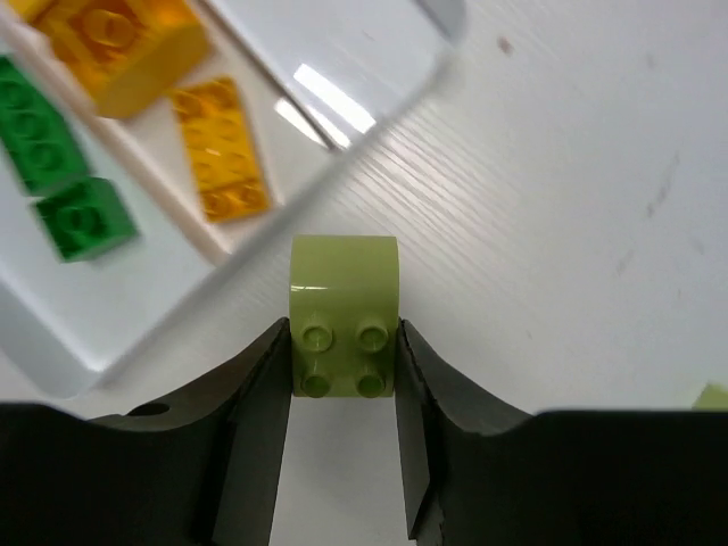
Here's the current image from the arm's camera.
Operator: The pale olive-yellow brick near (344, 286) — depth?
[A] 109.0 cm
[B] 25.6 cm
[C] 12.4 cm
[D] 52.9 cm
Robot: [C] 12.4 cm
Operator: The surface at (697, 88) — depth?
[A] 21.8 cm
[B] 10.9 cm
[C] 30.8 cm
[D] 15.4 cm
Robot: [A] 21.8 cm
Operator: The surface at (183, 224) — depth?
[A] 14.9 cm
[B] 22.8 cm
Robot: [B] 22.8 cm
Operator: The surface at (702, 69) — depth?
[A] 12.8 cm
[B] 4.5 cm
[C] 7.6 cm
[D] 21.7 cm
Robot: [D] 21.7 cm
Operator: The surface at (625, 96) — depth?
[A] 38.1 cm
[B] 12.6 cm
[C] 21.9 cm
Robot: [C] 21.9 cm
Operator: The surface at (324, 182) — depth?
[A] 22.5 cm
[B] 12.7 cm
Robot: [A] 22.5 cm
Operator: What is the depth value of the surface at (331, 71)?
[A] 33.7 cm
[B] 21.8 cm
[C] 80.6 cm
[D] 52.1 cm
Robot: [B] 21.8 cm
